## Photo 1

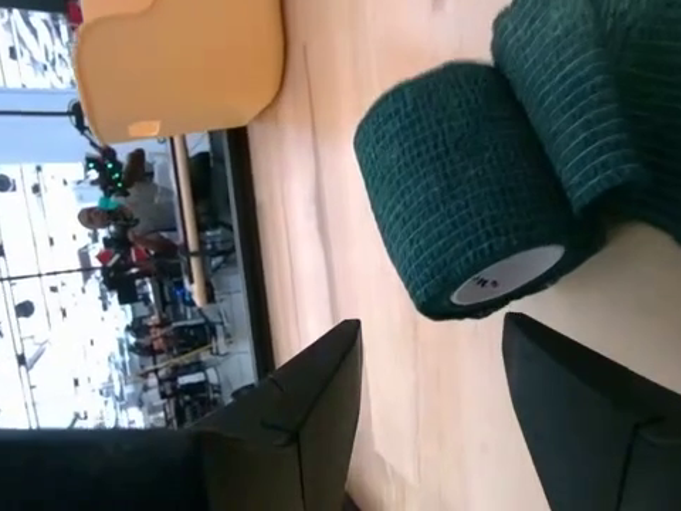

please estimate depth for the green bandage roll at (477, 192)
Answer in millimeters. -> 97 mm
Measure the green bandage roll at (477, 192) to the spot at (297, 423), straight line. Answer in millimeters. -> 62 mm
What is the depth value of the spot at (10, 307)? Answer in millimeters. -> 3230 mm
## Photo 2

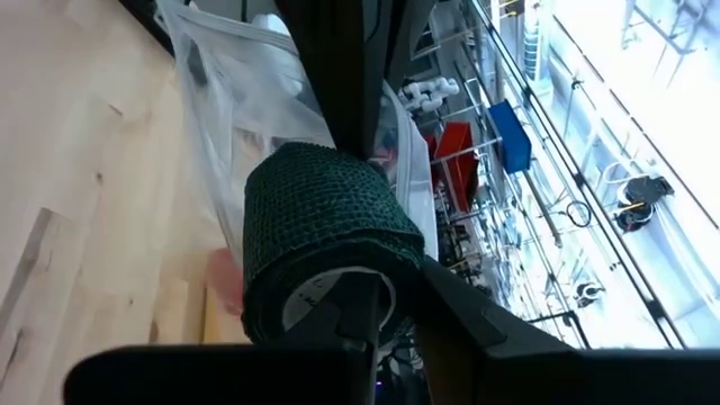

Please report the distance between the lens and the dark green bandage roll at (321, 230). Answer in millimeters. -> 88 mm
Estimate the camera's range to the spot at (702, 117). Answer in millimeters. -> 2776 mm
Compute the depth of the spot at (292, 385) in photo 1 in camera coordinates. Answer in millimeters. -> 70 mm
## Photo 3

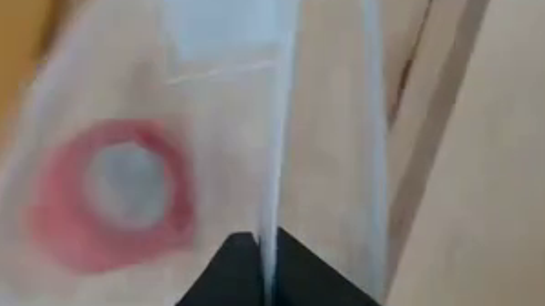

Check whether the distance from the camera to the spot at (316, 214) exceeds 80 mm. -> Yes
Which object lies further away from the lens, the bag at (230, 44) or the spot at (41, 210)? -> The spot at (41, 210)
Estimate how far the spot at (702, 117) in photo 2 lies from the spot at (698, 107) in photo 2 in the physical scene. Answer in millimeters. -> 85 mm
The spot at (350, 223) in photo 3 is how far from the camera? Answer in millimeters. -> 203 mm
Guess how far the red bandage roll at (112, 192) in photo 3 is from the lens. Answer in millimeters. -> 257 mm
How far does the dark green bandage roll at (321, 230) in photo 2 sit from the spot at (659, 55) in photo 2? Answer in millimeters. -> 3961 mm
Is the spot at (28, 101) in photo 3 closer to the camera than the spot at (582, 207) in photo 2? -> Yes
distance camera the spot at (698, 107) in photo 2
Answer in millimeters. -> 2783 mm
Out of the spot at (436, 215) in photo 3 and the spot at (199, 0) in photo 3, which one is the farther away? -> The spot at (199, 0) in photo 3
